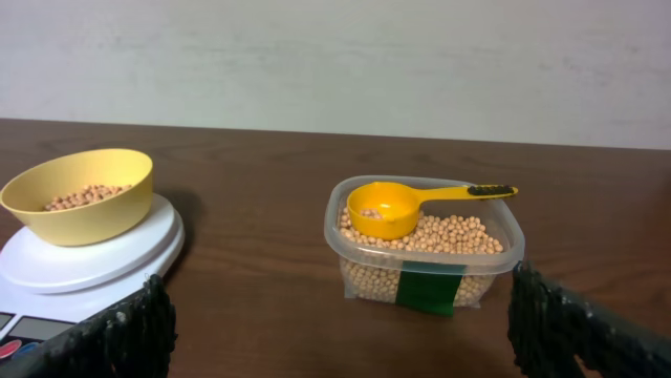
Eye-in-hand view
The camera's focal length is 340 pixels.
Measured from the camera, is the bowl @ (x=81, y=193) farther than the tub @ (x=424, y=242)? Yes.
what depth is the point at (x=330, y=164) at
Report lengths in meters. 0.515 m.
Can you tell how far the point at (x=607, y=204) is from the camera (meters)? 0.430 m.
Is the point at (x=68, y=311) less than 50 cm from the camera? Yes.
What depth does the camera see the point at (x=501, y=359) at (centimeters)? 25.4 cm.
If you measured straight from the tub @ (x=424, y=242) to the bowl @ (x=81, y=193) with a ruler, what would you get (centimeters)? 33.6 cm.
